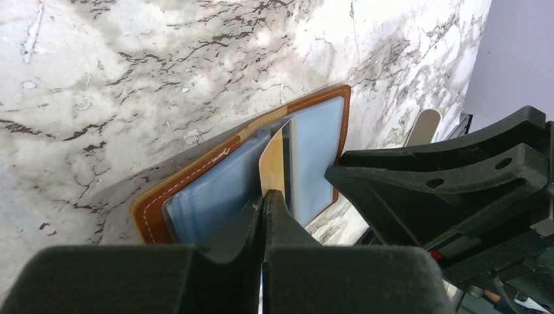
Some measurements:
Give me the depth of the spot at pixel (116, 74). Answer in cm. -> 9.6 cm.
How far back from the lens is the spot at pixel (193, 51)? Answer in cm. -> 11.3 cm.
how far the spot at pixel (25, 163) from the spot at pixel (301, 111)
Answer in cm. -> 13.0 cm.
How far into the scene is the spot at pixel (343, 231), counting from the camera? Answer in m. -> 0.293 m.
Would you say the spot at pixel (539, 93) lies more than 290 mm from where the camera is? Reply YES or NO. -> YES.
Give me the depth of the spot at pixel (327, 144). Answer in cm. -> 20.6 cm.
